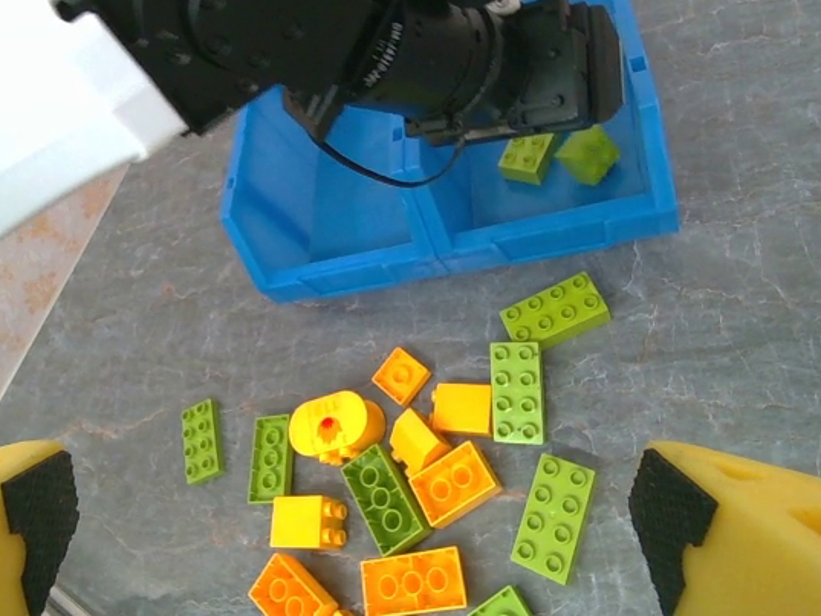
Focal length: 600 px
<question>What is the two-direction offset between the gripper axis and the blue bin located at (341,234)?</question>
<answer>Move 8mm to the left and 154mm down.</answer>
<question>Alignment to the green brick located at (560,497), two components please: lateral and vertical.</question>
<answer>121mm to the right and 209mm down.</answer>
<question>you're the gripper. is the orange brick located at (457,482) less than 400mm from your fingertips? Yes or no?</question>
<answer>Yes</answer>
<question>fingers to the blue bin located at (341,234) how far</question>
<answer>About 444mm from the blue bin.</answer>
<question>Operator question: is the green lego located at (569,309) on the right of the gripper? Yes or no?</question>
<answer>Yes</answer>
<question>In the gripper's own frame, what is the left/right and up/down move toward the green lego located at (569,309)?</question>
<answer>Go 143mm to the right and 137mm down.</answer>
